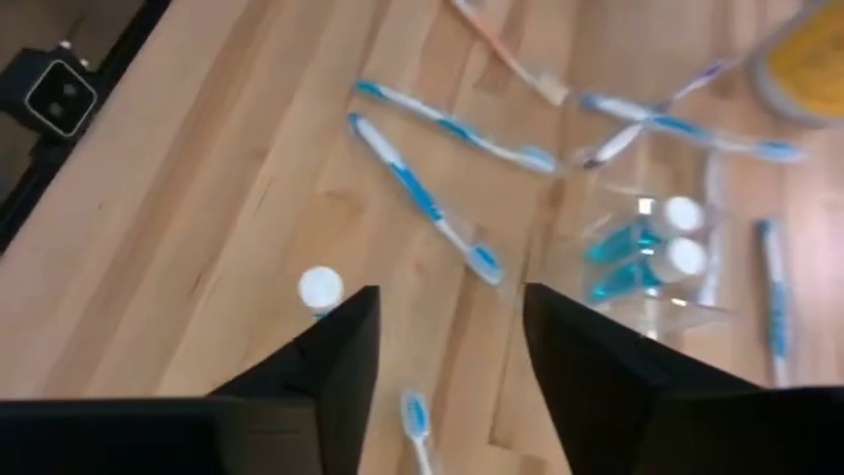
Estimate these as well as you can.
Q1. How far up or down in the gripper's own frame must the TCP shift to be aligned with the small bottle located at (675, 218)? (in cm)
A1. down by 2.8

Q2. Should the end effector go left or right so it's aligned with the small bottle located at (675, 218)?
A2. right

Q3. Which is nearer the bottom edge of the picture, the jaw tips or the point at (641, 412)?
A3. the point at (641, 412)

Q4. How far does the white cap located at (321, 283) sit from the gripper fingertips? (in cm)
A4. 13.5

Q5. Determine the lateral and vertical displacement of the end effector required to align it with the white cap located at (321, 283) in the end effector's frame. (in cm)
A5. left by 6.3, then down by 4.9

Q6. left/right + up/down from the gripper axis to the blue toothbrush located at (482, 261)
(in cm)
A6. right by 3.7, then down by 8.1

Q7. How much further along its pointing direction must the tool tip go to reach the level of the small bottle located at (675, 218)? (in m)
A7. 0.154

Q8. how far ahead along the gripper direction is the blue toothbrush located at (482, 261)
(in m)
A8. 0.207

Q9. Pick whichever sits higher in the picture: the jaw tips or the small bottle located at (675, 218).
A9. the small bottle located at (675, 218)

